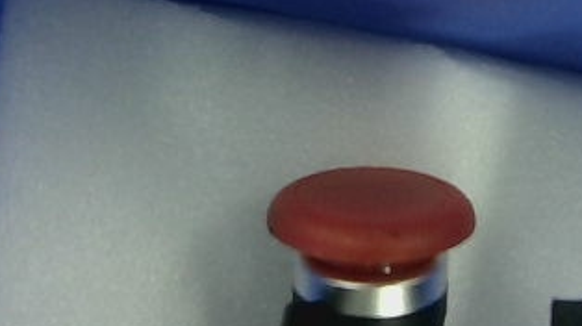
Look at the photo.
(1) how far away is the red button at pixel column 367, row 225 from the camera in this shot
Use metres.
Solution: ~0.150 m.
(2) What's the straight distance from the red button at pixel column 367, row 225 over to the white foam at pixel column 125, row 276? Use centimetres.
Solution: ~6.4 cm.
